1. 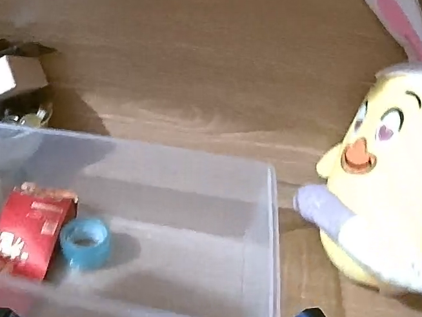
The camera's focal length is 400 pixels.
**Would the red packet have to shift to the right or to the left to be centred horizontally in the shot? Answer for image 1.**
Right.

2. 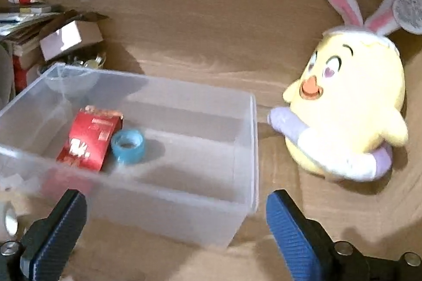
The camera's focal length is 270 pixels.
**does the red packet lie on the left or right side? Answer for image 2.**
Left.

